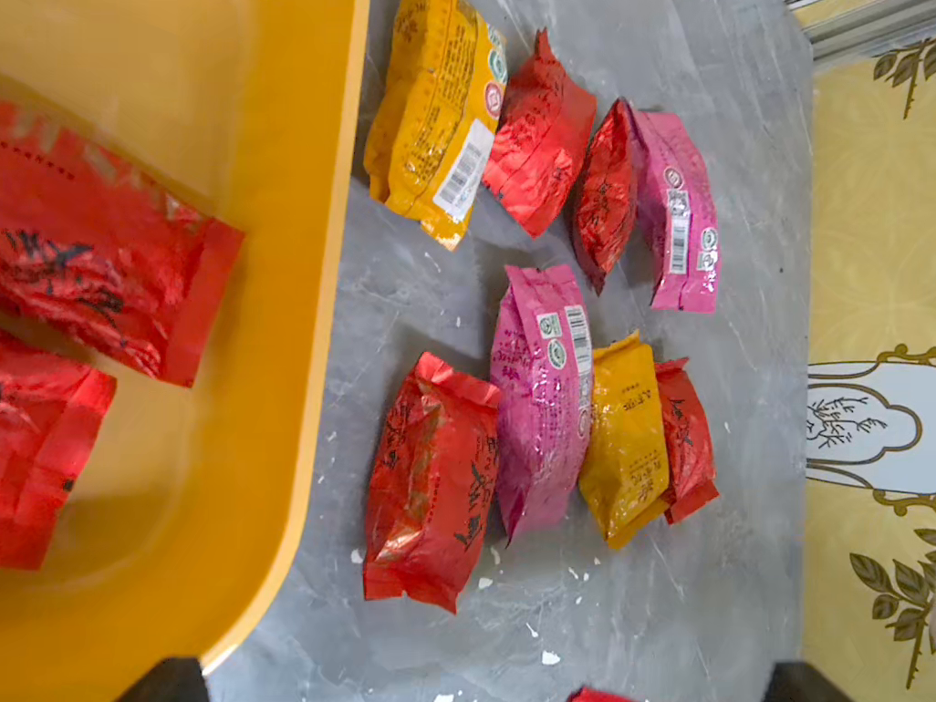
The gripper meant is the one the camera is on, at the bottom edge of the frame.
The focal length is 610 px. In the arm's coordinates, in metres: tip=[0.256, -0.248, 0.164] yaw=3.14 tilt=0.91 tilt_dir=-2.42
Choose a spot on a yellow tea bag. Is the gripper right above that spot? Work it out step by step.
Yellow tea bag: at (430, 140)
Going straight down, the gripper lands at: (181, 550)
Gap right in the picture ≈ 0.093 m
Gap up in the picture ≈ 0.145 m
Picture right, in the arm's axes = (cos(yaw), sin(yaw)) = (cos(3.14), sin(3.14)) = (-1.000, 0.002)
Picture up, in the arm's axes = (-sin(yaw), cos(yaw)) = (-0.002, -1.000)
Move = gap right · picture right + gap up · picture up = 0.093 · (-1.000, 0.002) + 0.145 · (-0.002, -1.000) = (-0.093, -0.145) m
New position = tip + move = (0.256, -0.248) + (-0.093, -0.145) = (0.163, -0.393) m
Length of the move = √((-0.093)² + (-0.145)²) = 0.172 m
Lined up (within 0.02 m)? 0.172 ≥ 0.02, so no
